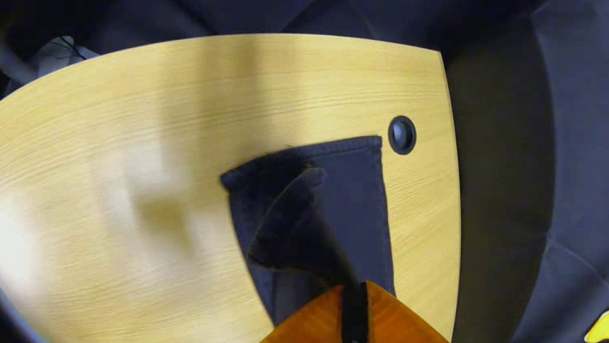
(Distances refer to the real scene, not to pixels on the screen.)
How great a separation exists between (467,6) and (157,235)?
53.9cm

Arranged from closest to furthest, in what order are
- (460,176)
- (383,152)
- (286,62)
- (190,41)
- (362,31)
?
(190,41), (286,62), (383,152), (460,176), (362,31)

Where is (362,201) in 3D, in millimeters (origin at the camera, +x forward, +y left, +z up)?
(294, -66, -40)

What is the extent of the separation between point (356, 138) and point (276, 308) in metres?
0.228

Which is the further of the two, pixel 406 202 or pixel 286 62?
pixel 406 202

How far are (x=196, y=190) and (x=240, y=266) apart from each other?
0.091 metres

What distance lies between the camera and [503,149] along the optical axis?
31.2 centimetres

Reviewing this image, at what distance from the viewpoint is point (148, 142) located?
0.191m

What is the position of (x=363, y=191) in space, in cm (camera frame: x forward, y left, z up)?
(29.5, -6.8, -2.7)

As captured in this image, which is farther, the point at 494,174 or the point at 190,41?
the point at 494,174

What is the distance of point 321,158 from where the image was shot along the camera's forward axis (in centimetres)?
26.3

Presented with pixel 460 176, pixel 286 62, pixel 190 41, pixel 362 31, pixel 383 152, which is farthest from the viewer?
pixel 362 31

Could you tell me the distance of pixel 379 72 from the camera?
30.3cm

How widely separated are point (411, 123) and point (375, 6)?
12.91 inches

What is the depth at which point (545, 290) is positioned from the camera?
248 millimetres

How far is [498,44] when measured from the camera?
0.871ft

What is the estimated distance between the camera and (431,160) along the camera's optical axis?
36.6 centimetres

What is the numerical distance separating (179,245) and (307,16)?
56.1cm

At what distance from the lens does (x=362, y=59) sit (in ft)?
0.945

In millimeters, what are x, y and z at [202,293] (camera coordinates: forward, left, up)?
(213, 105, -128)

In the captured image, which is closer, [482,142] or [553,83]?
[553,83]

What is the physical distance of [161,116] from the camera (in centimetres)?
19.5

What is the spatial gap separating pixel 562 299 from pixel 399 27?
656 millimetres
